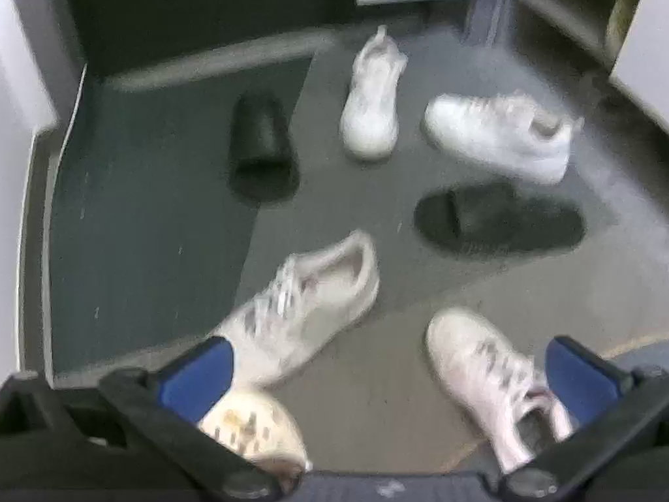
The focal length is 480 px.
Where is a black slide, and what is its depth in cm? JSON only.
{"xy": [479, 220], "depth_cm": 73.4}
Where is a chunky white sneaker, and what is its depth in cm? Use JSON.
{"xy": [323, 291], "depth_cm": 59.0}
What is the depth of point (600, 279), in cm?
74.8
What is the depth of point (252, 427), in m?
0.495
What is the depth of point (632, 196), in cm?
88.5
